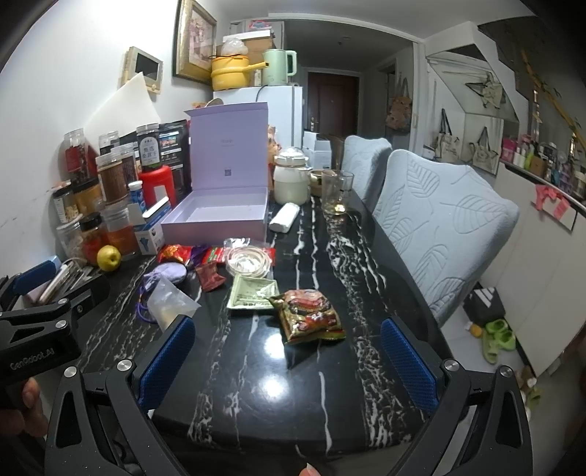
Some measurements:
viewer distance to the marble table at (x=256, y=385): 21cm
extra depth of the spot at pixel (x=328, y=98) over the spot at pixel (x=229, y=84): 228cm
farther item, the spot at pixel (x=453, y=136) vs the spot at pixel (x=386, y=303): the spot at pixel (x=453, y=136)
farther from lens, the spot at pixel (x=458, y=118) or the spot at pixel (x=319, y=367): the spot at pixel (x=458, y=118)
direct distance the spot at pixel (x=229, y=84)–the marble table at (x=256, y=385): 132cm
the spot at pixel (x=337, y=286) z distance from camera: 35cm
point-to-point distance the spot at pixel (x=458, y=118)–the spot at pixel (x=386, y=303): 235cm
distance from the spot at pixel (x=319, y=367) to the spot at pixel (x=337, y=286): 15cm
